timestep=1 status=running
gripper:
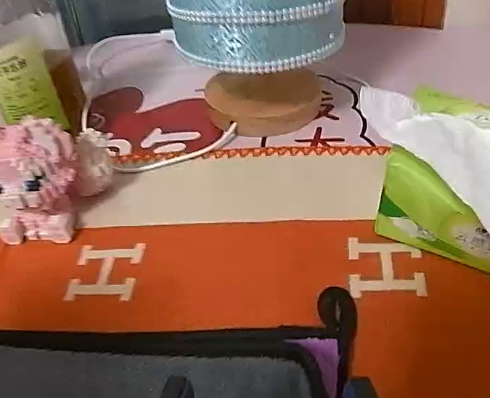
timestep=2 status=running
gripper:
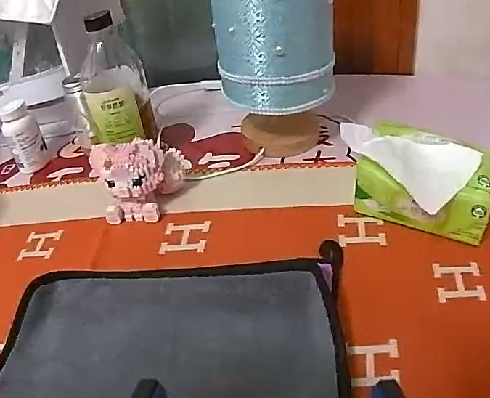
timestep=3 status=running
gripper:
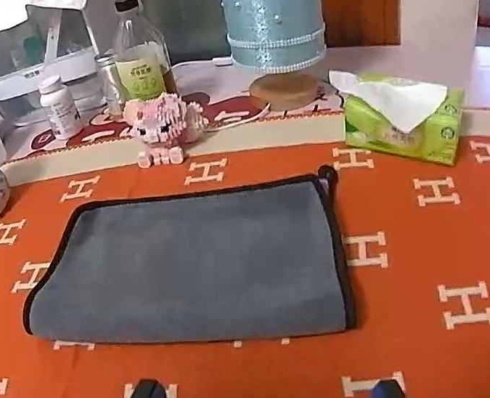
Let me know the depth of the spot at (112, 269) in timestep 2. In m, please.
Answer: 0.421
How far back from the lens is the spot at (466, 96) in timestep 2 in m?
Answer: 0.630
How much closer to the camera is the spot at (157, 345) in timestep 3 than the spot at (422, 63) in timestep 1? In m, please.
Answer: 0.079
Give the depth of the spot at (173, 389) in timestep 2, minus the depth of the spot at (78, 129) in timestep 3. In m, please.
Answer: -0.389
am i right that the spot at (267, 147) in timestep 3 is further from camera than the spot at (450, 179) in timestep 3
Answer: Yes
